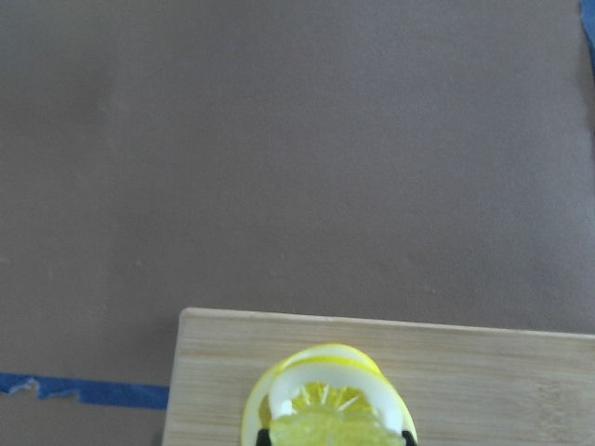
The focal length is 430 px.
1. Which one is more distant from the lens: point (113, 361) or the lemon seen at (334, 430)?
Point (113, 361)
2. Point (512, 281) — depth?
0.206 metres
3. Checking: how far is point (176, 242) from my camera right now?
0.215 metres
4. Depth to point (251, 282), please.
0.209 metres
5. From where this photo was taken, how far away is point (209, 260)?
0.212 metres
